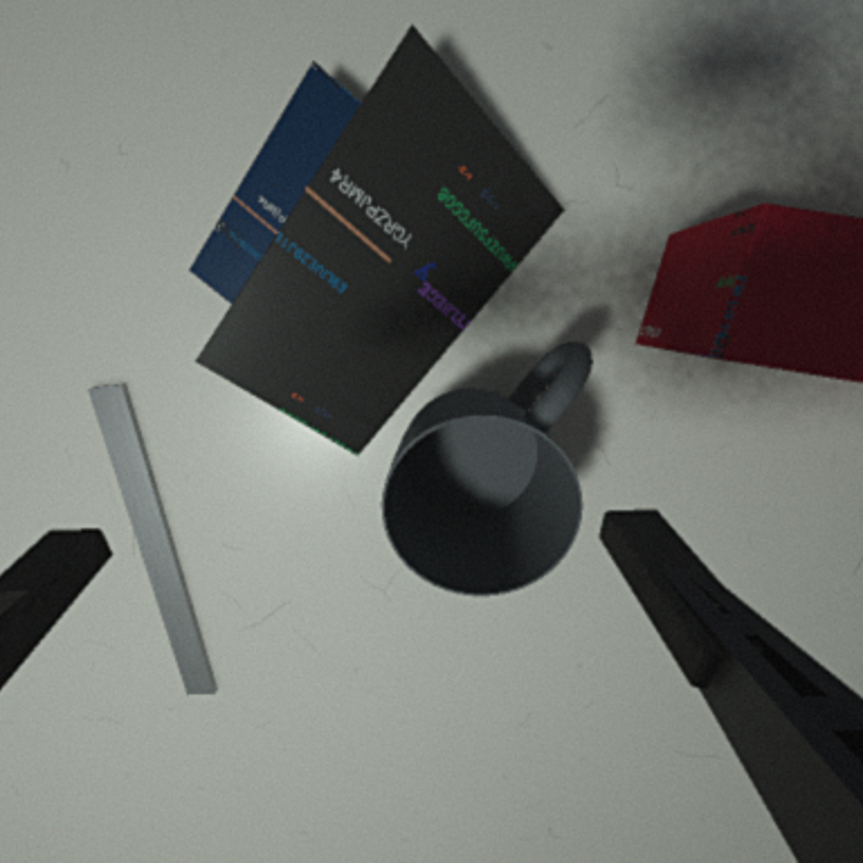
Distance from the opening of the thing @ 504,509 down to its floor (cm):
6.0 cm
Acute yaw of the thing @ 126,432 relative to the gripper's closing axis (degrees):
85°
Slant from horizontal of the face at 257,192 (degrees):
0°
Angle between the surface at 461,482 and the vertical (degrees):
90°
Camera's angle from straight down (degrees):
16°
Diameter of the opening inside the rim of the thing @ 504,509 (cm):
6.9 cm
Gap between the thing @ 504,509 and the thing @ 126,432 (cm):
13.5 cm
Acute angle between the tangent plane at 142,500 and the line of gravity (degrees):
89°
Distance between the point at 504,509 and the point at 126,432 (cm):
19.8 cm
